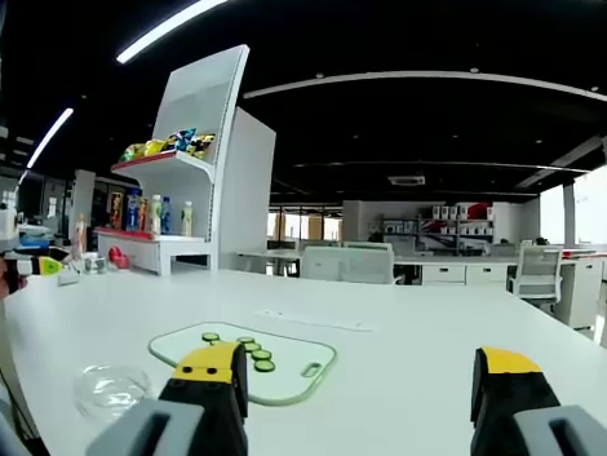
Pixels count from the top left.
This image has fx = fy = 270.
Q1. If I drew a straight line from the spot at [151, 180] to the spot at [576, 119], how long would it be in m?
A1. approx. 4.81 meters

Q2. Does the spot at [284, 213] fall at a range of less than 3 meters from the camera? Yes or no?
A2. no

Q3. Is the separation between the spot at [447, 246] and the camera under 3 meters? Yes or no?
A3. no

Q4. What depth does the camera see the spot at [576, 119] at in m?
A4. approx. 2.07 meters

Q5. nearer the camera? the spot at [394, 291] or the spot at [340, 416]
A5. the spot at [340, 416]

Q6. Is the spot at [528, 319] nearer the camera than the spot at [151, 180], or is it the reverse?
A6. the spot at [528, 319]

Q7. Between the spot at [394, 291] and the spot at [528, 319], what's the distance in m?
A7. approx. 0.54 meters

